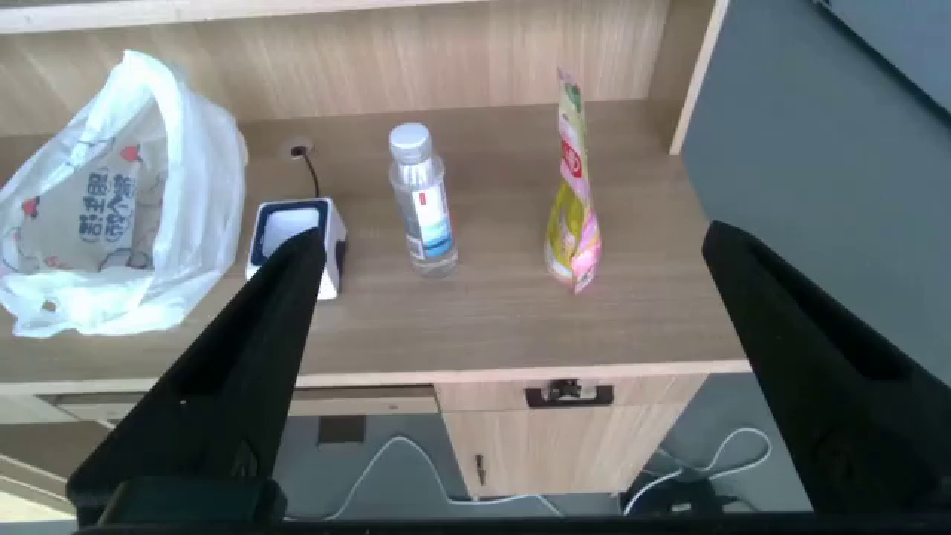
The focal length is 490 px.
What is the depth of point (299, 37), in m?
0.715
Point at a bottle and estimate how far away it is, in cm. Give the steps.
Location: (418, 171)
Opposite edges: (398, 204), (445, 197)
Size in pixels = √((445 − 398)² + (204 − 197)²) = 48 px
Actual size ≈ 4.8 cm
Distance = focal length × actual size / size in pixels = 490 × 4.8 / 48 = 49.0 cm
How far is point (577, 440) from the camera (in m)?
0.795
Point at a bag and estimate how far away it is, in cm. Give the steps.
Location: (124, 198)
Opposite edges: (40, 150), (202, 296)
Size in pixels = √((202 − 40)² + (296 − 150)²) = 218 px
Actual size ≈ 26.9 cm
Distance = focal length × actual size / size in pixels = 490 × 26.9 / 218 = 60.5 cm
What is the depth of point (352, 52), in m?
0.734
